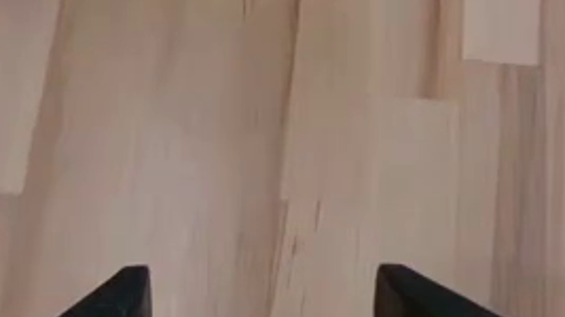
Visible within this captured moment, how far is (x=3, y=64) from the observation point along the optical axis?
37.9 centimetres

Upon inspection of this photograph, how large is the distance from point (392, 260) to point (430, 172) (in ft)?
0.17

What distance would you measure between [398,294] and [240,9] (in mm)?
321

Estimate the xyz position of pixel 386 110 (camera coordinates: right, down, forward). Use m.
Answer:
(0.055, -0.026, 0.385)

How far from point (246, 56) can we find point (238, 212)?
90 mm

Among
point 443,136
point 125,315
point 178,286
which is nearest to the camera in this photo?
point 125,315

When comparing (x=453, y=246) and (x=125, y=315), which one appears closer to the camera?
(x=125, y=315)

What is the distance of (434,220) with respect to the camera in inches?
14.58

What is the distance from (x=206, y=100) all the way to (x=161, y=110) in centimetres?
2.5

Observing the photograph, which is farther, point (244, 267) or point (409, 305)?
point (244, 267)

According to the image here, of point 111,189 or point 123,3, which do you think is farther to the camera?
point 123,3

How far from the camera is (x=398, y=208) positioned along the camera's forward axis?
371 millimetres

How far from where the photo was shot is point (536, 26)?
0.41 metres

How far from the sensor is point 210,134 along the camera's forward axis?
1.232ft

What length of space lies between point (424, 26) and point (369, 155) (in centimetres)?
8.4

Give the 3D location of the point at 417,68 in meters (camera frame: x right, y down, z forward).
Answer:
(0.074, -0.050, 0.393)

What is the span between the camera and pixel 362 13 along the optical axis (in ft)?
1.31

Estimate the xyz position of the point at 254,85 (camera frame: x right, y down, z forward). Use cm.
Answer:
(-1.7, -4.1, 38.5)

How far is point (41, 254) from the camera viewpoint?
1.154 ft

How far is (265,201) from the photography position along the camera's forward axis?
367 millimetres

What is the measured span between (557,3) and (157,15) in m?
0.23

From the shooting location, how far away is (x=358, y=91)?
38.8cm

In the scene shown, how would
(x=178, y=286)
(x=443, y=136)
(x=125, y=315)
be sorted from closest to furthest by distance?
1. (x=125, y=315)
2. (x=178, y=286)
3. (x=443, y=136)
